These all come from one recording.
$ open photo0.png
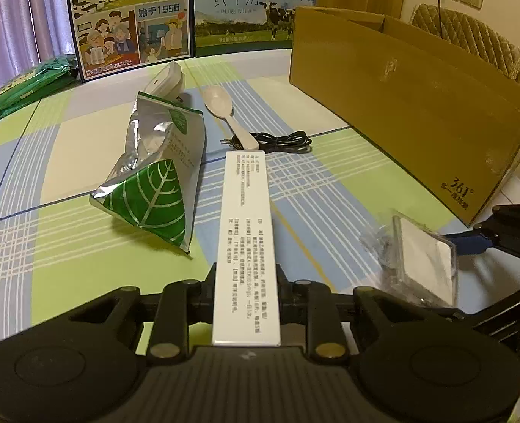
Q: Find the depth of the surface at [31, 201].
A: 22.3 centimeters.
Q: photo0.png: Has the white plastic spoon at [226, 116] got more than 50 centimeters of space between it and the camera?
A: No.
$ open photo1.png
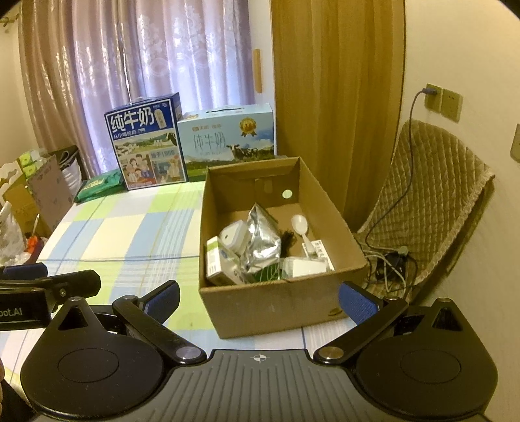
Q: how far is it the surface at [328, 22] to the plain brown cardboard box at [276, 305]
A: 82.6 centimeters.
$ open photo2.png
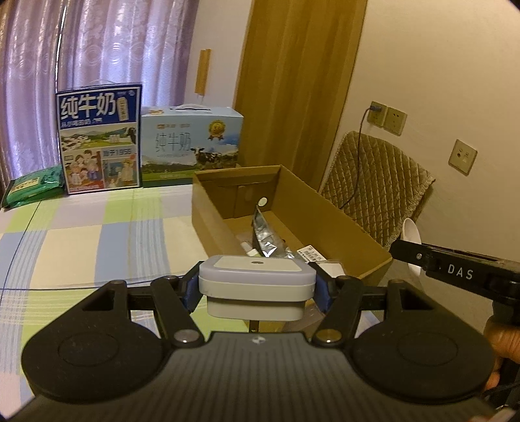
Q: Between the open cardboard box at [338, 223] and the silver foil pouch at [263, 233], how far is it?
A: 14.5 centimeters.
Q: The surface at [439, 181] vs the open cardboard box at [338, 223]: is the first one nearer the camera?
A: No.
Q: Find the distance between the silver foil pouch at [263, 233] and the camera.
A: 39.9 centimeters.
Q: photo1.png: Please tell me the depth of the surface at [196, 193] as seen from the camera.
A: 69.3 centimeters.
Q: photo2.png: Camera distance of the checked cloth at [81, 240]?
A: 40.8 centimeters.
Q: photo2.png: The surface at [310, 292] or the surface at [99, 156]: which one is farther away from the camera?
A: The surface at [99, 156].
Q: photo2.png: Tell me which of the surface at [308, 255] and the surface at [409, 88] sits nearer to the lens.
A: The surface at [308, 255].
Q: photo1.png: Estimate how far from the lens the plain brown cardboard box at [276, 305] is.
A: 30.2 centimeters.
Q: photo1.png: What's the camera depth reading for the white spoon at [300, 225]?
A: 53.4 centimeters.
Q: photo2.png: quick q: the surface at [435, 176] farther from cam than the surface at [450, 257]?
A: Yes.
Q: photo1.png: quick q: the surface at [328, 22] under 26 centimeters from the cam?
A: No.
